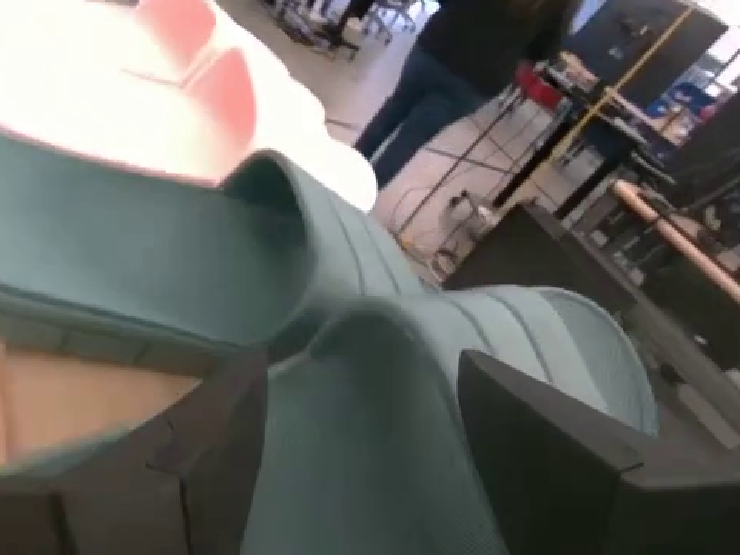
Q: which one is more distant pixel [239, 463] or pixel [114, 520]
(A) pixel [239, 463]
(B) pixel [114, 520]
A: (A) pixel [239, 463]
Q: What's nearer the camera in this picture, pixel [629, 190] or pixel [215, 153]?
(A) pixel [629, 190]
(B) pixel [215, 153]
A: (B) pixel [215, 153]
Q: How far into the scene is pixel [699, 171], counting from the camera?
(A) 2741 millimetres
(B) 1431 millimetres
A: (A) 2741 millimetres
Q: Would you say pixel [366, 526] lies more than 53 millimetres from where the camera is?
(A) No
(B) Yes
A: (B) Yes
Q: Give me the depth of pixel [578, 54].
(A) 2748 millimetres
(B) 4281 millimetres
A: (A) 2748 millimetres
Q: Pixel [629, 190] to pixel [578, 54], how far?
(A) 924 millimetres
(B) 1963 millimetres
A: (A) 924 millimetres
